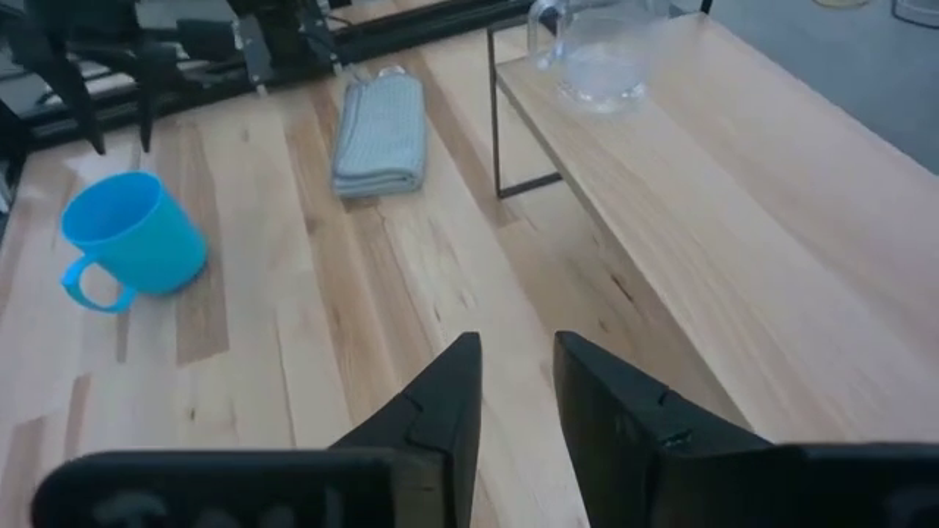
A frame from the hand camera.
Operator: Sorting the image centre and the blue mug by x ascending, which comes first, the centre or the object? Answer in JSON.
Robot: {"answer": "the object"}
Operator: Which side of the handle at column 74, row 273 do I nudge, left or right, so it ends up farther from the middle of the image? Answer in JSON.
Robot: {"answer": "right"}
